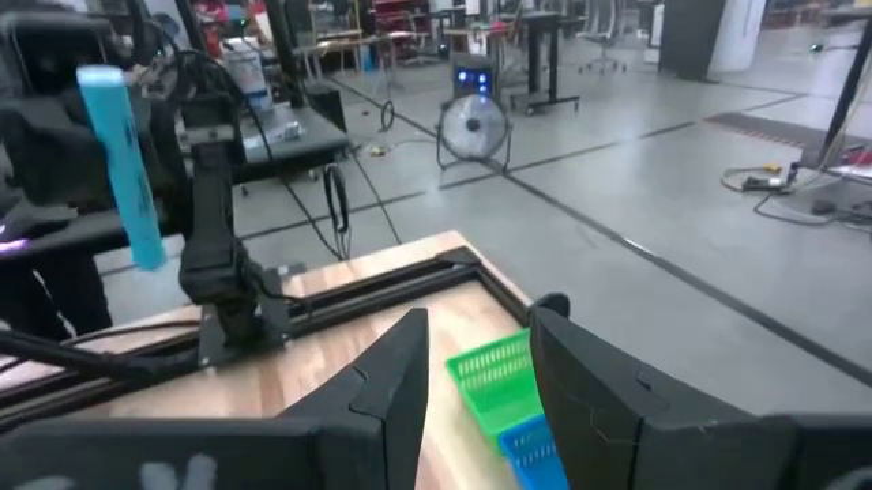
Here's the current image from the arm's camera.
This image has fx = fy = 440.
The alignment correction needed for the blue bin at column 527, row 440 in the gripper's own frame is 3.0 inches to the right and 10.7 inches down.
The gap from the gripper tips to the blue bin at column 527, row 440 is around 14.6 inches.
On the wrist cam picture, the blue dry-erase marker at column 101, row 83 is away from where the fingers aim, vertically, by 2.2 inches up.
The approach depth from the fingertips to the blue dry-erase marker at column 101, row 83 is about 6.2 inches.
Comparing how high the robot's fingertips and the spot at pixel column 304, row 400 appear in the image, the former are higher.
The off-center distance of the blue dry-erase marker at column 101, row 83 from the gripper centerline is 7.6 inches to the left.
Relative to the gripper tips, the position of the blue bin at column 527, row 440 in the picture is lower.
